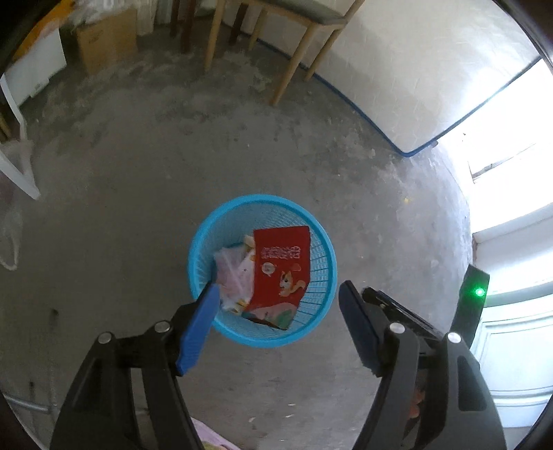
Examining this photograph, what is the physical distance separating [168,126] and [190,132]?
82mm

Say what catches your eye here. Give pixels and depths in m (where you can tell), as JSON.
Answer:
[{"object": "clear printed wrapper", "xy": [230, 273]}, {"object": "cardboard box", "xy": [104, 38]}, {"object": "red snack bag", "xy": [280, 273]}, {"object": "wooden chair", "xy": [301, 51], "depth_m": 0.468}, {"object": "blue mesh trash basket", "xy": [313, 239]}]

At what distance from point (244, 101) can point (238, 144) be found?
22.3 centimetres

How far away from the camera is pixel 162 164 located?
531 mm

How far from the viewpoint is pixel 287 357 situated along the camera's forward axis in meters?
0.518

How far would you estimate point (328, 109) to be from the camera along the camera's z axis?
2.772 ft

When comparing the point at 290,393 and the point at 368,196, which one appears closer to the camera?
the point at 290,393

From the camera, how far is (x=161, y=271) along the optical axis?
0.467m

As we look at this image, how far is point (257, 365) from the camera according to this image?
1.594 feet

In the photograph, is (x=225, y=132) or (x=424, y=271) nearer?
(x=225, y=132)

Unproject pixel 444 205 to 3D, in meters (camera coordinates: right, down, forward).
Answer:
(1.076, -0.177, 1.043)

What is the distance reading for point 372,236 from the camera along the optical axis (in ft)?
2.387

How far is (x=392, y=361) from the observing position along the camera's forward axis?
2.27 inches

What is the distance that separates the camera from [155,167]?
1.708 ft

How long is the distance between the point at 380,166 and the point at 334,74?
1.711ft

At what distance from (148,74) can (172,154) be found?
0.486 metres

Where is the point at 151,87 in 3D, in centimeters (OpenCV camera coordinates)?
(-48.8, -56.9, 57.2)

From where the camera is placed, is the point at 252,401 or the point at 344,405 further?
the point at 344,405
